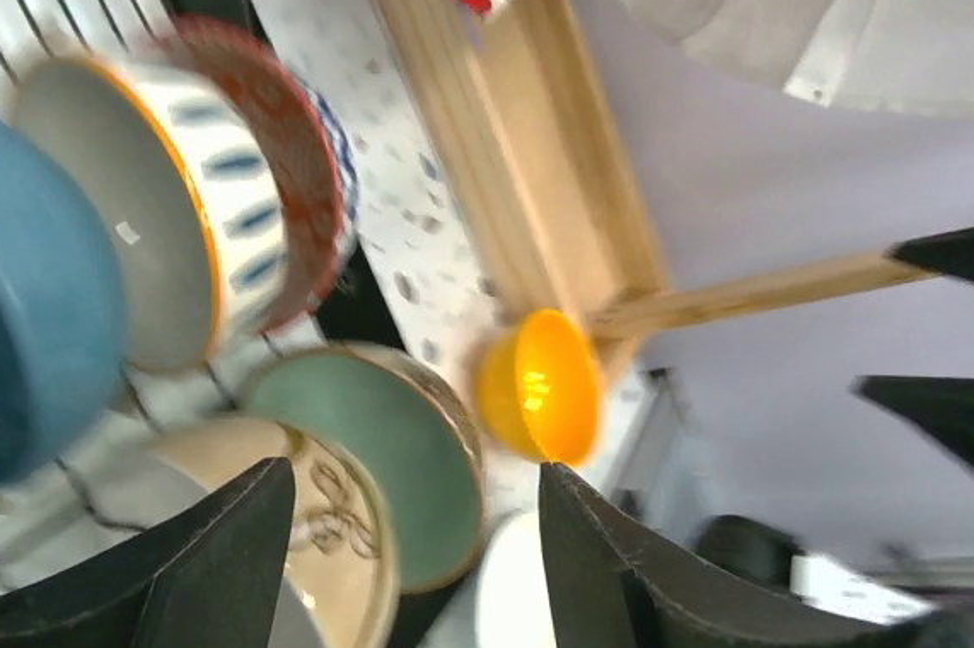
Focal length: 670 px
Looking from the gripper camera, is the yellow bowl at column 539, row 384 or the white bowl at column 161, row 152 the one farther from the fingertips? Answer: the yellow bowl
Looking at this wrist camera image, in which direction, left or right, would the blue bowl at column 5, row 265 have to be shifted to sit in line with the gripper? Answer: right
If the robot moves its gripper to the left, does the gripper head away from the green bowl at column 324, row 391? Answer: no
In the image, does the yellow bowl at column 539, row 384 appear up or down from the blue bowl at column 5, row 265? Answer: down
With respect to the green bowl at column 324, row 391, does the white bowl at column 161, row 152 appear down or up in the frame? Answer: up
Would you say the yellow bowl at column 539, row 384 is closer to the viewer than the green bowl at column 324, row 391, or farther from the viewer? Answer: farther
Camera-relative depth: does the green bowl at column 324, row 391 move closer or farther to get to the blue bowl at column 5, row 265? Answer: closer
